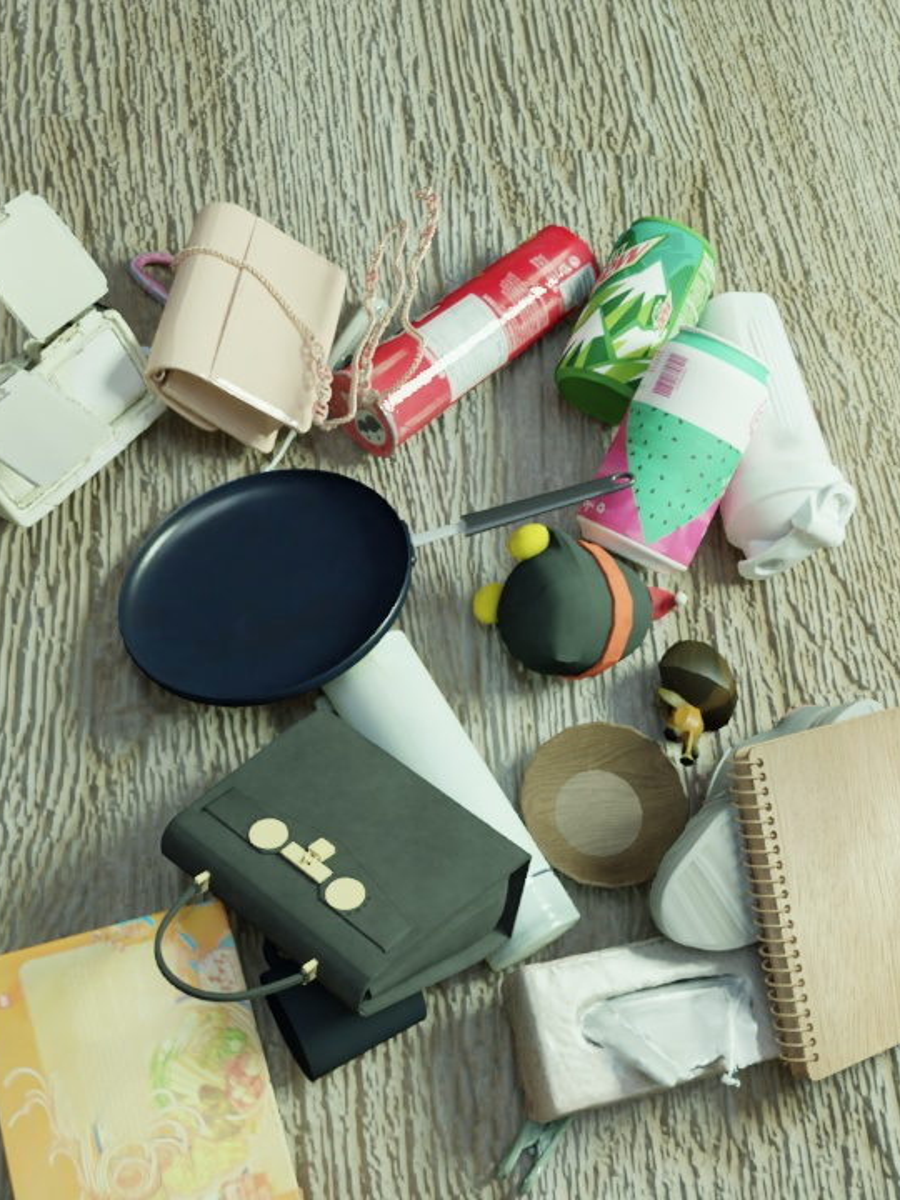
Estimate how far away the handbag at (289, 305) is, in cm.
105.4
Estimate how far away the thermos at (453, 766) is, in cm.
99.8
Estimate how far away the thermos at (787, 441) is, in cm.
116.4
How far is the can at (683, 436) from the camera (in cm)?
109.6
